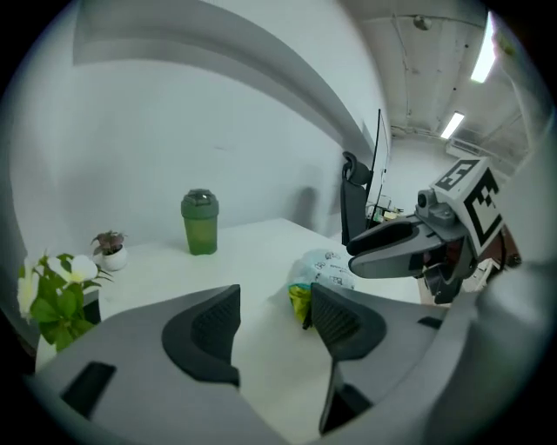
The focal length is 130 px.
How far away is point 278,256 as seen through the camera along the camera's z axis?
343 millimetres

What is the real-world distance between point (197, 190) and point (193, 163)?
8.12 inches

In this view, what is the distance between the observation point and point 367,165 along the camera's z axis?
5.871 ft

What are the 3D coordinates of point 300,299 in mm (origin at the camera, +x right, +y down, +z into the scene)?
(35, 120, 180)

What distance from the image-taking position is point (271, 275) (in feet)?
0.90

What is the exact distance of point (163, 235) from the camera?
0.38 meters

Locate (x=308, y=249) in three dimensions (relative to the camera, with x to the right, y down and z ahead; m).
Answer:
(0.098, 0.090, 0.402)

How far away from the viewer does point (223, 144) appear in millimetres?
426

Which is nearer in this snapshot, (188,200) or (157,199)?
(188,200)

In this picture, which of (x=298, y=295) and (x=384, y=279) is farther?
(x=384, y=279)

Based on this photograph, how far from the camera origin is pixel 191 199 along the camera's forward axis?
24.2cm

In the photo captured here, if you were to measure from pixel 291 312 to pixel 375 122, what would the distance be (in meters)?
2.17

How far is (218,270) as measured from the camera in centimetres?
25.9

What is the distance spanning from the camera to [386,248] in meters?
0.11

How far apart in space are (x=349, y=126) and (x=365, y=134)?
30.8 centimetres

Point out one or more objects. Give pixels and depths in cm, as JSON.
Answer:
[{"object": "pouch", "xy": [327, 268], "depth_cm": 22.8}]

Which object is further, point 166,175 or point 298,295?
point 166,175

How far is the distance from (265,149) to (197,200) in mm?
433
